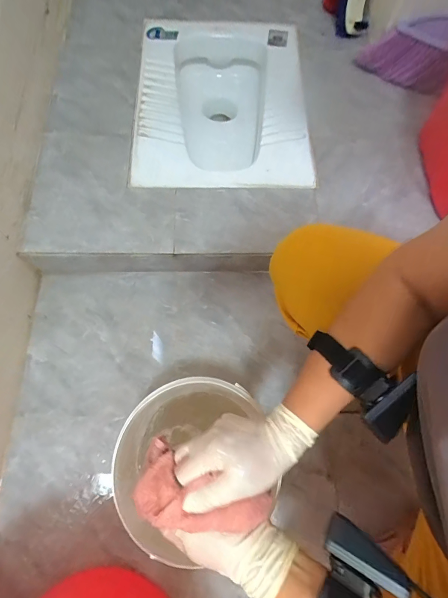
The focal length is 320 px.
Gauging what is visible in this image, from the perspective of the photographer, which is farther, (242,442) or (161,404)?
(161,404)

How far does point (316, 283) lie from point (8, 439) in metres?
0.607

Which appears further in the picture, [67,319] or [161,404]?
[67,319]

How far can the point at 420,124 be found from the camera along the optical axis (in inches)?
31.90

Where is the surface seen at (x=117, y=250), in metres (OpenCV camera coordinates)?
(-0.212, -0.096, 0.637)

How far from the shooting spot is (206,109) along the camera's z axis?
3.195 ft

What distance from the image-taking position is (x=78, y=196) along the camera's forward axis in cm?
67.1

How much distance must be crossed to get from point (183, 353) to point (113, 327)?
0.159 metres

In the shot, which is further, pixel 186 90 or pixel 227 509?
pixel 186 90

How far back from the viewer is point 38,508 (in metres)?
0.559

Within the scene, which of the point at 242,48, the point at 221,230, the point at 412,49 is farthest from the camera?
the point at 242,48

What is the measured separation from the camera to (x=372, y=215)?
27.93 inches

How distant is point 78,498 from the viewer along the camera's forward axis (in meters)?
0.565

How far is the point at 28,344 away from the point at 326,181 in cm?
72.4

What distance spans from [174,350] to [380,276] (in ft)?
1.487

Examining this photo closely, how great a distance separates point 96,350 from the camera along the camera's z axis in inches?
25.75

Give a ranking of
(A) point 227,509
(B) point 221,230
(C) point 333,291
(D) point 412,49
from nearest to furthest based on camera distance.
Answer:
(A) point 227,509
(C) point 333,291
(B) point 221,230
(D) point 412,49

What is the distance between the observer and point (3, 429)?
1.893 ft

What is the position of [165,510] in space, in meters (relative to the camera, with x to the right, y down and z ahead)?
(-0.054, 0.196, 0.297)

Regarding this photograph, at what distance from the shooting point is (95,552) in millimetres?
536

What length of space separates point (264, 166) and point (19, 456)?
0.761 metres

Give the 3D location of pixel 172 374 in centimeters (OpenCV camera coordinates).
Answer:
(-10.4, 15.2, 64.4)

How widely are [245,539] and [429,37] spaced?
1.019 meters
